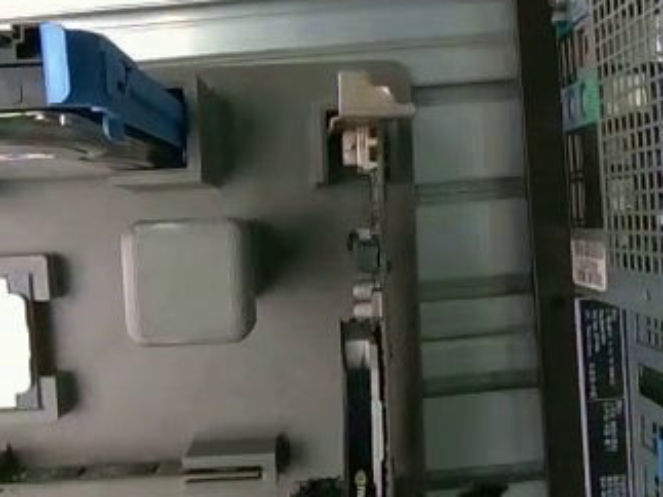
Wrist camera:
1. I'd like the distance from the camera to the gpu seen at (362, 452).
(A) 4.2 cm (B) 7.6 cm (C) 13.9 cm (D) 25.2 cm
D
2. Find the depth of the point at (487, 465).
(A) 52.2 cm (B) 33.4 cm
B
3. Which is the closer of the two, the point at (3, 161) or the point at (551, 107)?
(A) the point at (551, 107) (B) the point at (3, 161)
B
4. Depth to the point at (304, 218), please.
(A) 16.7 cm (B) 32.6 cm
B
5. Find the depth of the point at (191, 136).
(A) 18.0 cm (B) 28.5 cm (C) 11.4 cm (D) 7.2 cm
B
6. Camera distance of the point at (68, 48)?
(A) 24.9 cm (B) 10.9 cm (C) 16.5 cm
C
7. What is the depth value of the point at (220, 350)?
(A) 32.8 cm (B) 65.3 cm (C) 92.2 cm (D) 46.3 cm
A
